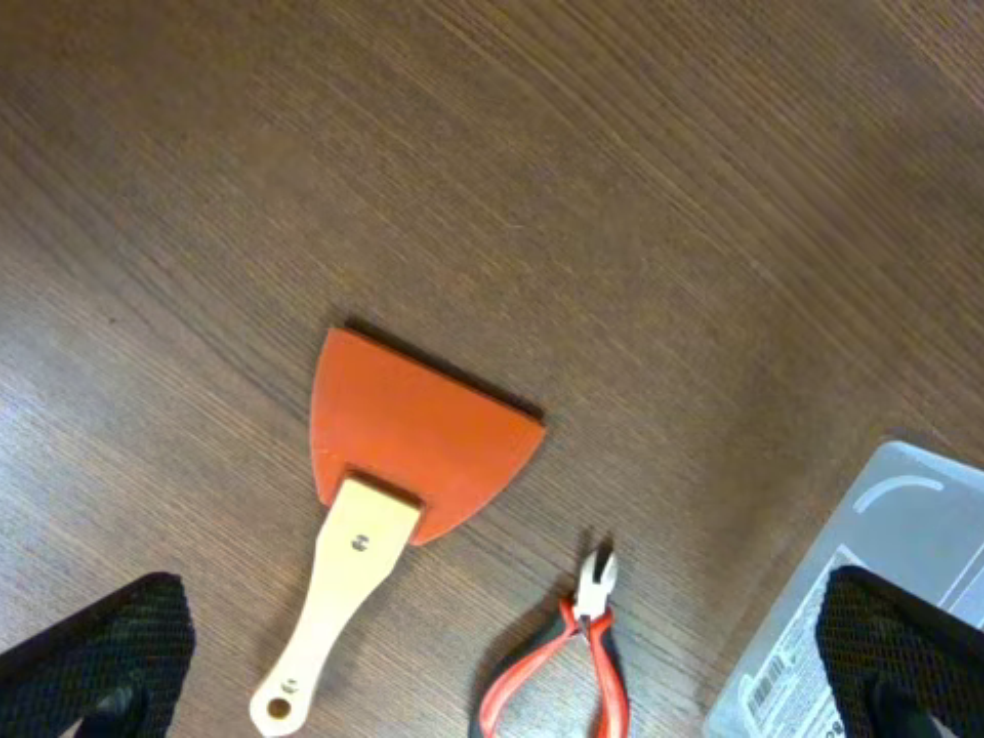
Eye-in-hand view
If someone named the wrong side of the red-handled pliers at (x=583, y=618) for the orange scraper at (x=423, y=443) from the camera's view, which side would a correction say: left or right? Left
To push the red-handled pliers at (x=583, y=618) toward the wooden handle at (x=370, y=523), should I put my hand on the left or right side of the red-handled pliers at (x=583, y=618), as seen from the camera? Right
